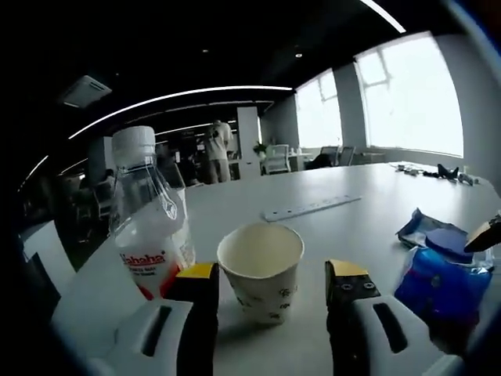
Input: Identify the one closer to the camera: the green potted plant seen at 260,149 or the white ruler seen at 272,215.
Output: the white ruler
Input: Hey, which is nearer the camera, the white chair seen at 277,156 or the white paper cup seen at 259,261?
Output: the white paper cup
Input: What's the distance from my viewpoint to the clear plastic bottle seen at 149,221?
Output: 7.4 cm
